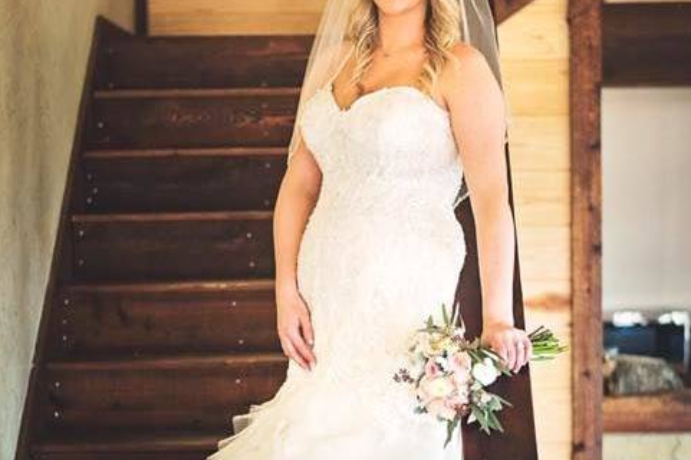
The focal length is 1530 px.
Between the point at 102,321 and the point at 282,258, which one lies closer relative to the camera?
the point at 282,258

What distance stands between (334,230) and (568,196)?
2884 mm

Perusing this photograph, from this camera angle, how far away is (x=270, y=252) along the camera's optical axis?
4631mm

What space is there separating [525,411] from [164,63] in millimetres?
3196

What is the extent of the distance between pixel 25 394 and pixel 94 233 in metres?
0.71

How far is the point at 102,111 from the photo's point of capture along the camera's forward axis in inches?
202

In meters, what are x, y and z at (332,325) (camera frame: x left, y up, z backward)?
(0.02, -0.18, -2.90)

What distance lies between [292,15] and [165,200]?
170cm

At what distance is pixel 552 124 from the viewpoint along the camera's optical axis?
565 cm

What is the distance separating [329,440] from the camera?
2.83 m

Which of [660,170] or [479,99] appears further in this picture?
[660,170]

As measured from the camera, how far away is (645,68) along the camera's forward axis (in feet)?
22.2

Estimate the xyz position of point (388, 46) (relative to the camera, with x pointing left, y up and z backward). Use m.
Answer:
(-0.08, 0.35, -2.92)

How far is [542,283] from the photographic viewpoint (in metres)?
5.67

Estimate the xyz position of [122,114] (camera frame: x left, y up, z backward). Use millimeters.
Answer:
(742, 386, -5119)

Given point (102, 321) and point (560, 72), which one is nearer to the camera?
point (102, 321)

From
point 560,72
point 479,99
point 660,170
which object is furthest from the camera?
point 660,170

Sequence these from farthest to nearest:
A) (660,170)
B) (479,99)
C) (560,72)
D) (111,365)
(660,170)
(560,72)
(111,365)
(479,99)

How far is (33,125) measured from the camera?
426 centimetres

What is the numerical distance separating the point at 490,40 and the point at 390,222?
51 cm

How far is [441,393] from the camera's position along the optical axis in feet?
8.02

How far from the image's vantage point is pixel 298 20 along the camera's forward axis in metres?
6.34

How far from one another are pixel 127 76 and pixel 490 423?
10.6 ft
